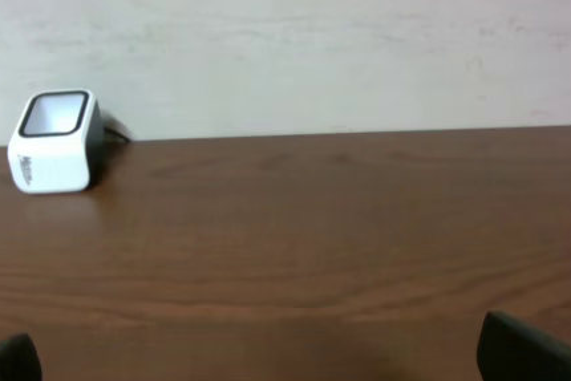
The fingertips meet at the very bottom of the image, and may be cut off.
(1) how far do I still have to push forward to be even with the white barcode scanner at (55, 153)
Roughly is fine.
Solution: About 378 mm
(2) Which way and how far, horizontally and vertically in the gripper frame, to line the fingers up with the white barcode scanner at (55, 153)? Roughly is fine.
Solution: 213 mm left, 72 mm down
